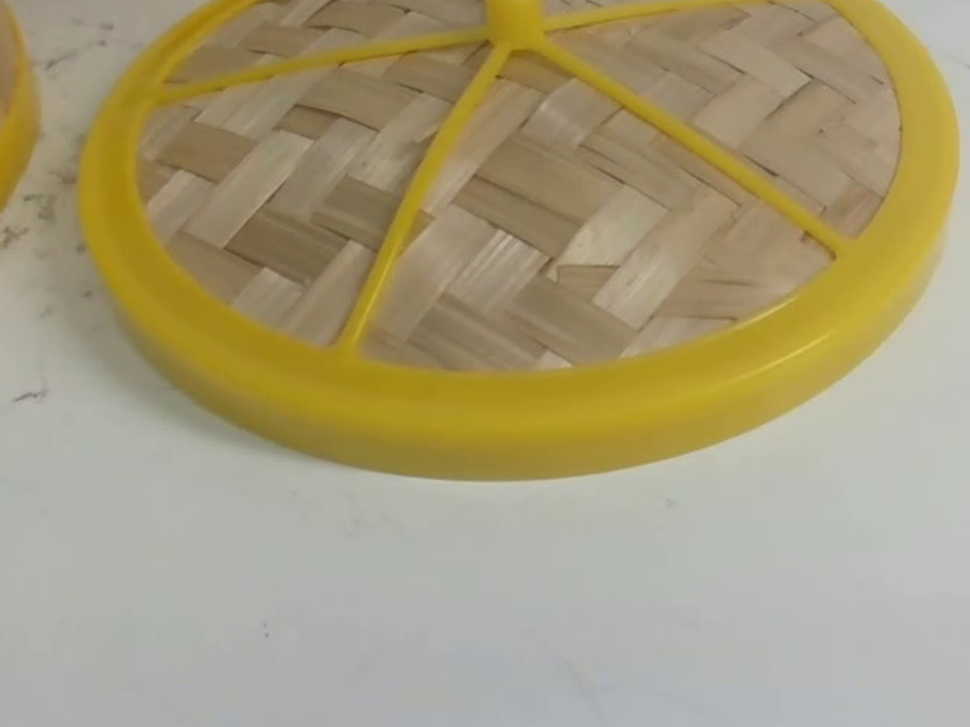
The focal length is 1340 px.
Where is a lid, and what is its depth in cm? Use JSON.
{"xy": [519, 173], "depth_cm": 31.6}
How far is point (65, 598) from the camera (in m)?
0.27
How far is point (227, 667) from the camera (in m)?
0.26
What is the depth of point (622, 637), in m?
0.26
